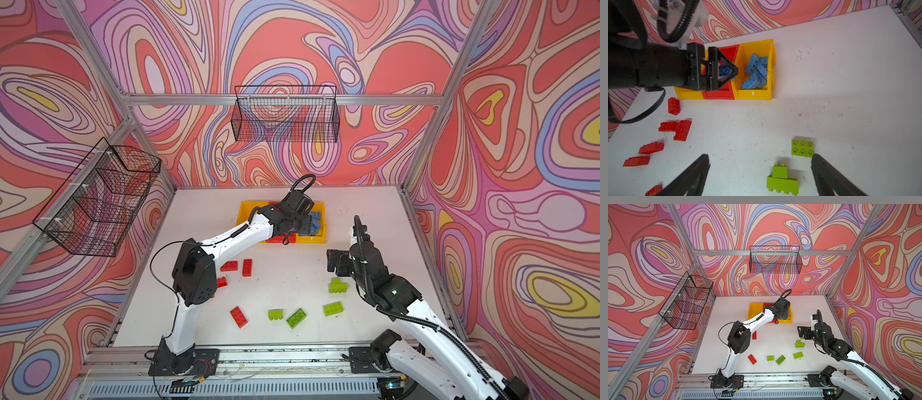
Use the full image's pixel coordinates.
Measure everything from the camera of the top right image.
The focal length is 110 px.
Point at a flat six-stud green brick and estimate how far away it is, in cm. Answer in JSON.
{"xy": [802, 147], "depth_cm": 25.2}
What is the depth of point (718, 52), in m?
0.195
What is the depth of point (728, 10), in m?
0.497
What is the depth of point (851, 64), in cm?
32.6
